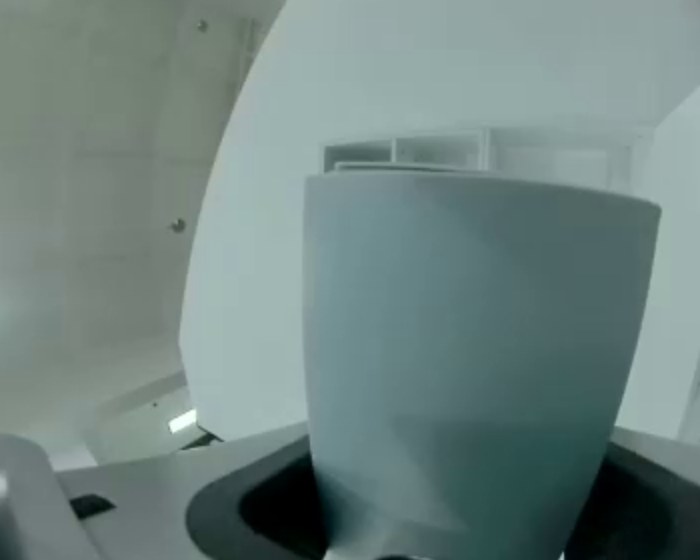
distance from pixel (253,377) to the white board at (465,41) is roughly 85 inches
Along the camera's viewing axis, the white board at (465,41) is 38 inches out.
Looking through the camera, pixel (495,153) is about 35 inches away.
A straight line from pixel (495,153) to pixel (617,355) would be 41 inches long.
The depth at pixel (617,355) is 2 inches.
In the comparison between pixel (461,77) and pixel (287,393), the closer to the camera is pixel (461,77).
